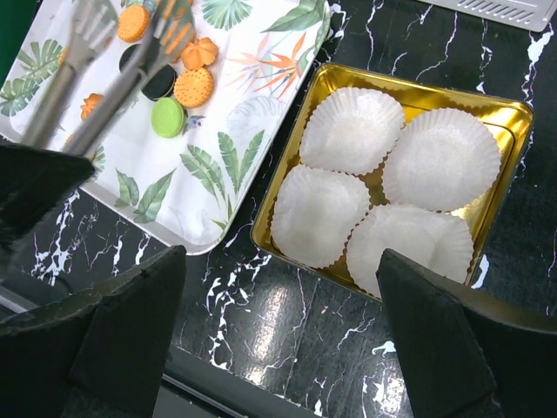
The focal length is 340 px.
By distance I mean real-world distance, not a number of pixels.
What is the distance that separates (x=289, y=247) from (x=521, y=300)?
0.188 meters

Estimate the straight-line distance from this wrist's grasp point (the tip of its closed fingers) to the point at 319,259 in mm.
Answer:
155

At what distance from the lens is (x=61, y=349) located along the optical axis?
0.222ft

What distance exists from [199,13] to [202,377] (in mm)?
416

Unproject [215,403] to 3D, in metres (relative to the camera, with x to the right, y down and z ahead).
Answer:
(-0.068, 0.194, 0.343)

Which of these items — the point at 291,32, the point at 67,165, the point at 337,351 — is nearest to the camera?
the point at 67,165

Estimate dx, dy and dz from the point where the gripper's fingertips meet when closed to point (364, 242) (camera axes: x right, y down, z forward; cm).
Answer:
(7.2, 0.6, 14.1)

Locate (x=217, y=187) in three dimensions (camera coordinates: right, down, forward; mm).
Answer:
(-69, -27, 365)

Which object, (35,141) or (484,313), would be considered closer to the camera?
(484,313)

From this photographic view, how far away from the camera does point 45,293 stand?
43.7cm

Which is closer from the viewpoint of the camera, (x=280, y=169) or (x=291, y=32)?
(x=280, y=169)

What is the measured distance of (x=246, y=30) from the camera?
1.248 ft

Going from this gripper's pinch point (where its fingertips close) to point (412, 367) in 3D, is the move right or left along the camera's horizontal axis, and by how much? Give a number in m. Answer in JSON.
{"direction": "right", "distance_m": 0.044}

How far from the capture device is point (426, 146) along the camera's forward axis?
0.292m

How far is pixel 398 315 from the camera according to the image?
0.400ft

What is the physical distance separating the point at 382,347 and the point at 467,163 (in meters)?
0.172

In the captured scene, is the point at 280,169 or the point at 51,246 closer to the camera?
the point at 280,169

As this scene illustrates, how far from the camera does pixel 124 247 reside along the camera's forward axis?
0.403 metres

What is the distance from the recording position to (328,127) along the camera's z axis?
1.062 ft

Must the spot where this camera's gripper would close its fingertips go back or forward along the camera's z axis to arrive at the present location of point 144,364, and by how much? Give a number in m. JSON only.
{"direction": "back", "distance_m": 0.042}

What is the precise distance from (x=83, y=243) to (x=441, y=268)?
16.12 inches

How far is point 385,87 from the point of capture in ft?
0.958

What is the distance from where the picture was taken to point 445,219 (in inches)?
10.62

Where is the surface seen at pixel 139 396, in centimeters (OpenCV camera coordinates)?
(-4.4, 5.6, 10.3)

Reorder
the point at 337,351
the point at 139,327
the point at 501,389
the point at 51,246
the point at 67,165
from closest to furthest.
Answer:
the point at 501,389 < the point at 139,327 < the point at 67,165 < the point at 337,351 < the point at 51,246

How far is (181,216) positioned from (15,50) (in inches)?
15.97

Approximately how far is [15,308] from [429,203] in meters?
0.524
